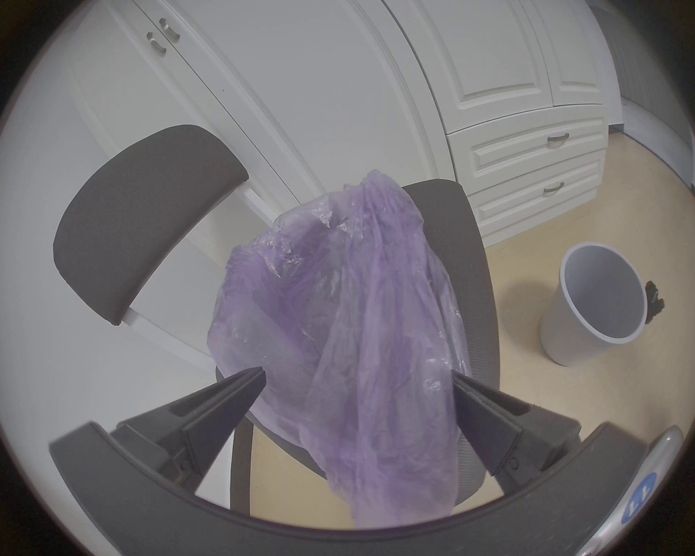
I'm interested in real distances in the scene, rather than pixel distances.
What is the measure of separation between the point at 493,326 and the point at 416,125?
1.434 ft

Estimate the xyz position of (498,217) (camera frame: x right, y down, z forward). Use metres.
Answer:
(0.506, -0.204, 0.502)

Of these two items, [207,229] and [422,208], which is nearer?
[422,208]

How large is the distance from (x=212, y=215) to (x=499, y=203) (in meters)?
0.88

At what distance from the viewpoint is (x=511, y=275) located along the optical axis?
501mm

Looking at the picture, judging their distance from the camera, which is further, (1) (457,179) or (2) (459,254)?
(1) (457,179)

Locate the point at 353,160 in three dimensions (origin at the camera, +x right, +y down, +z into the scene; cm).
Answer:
(1.4, -27.7, 39.3)

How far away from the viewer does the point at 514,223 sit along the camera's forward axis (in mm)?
524

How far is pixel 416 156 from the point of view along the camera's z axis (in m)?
0.39

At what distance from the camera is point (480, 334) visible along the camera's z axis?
114 millimetres

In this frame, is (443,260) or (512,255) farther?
(512,255)

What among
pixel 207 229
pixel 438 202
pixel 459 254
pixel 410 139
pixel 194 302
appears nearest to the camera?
pixel 459 254

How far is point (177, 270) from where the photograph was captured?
1.796ft

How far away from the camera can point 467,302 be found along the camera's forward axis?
132 mm

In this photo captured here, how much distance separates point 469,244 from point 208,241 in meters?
0.69

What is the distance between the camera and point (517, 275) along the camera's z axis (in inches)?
19.19

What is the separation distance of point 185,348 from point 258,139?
44.5 centimetres

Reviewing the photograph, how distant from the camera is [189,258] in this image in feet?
1.81

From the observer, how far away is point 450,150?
1.208 ft

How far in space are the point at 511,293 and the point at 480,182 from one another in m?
0.35

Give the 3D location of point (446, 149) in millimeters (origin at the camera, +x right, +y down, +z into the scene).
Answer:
(242, -314, 365)

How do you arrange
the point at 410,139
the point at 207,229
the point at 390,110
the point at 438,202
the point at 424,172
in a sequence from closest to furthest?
the point at 438,202
the point at 390,110
the point at 410,139
the point at 424,172
the point at 207,229

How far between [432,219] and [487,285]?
105mm
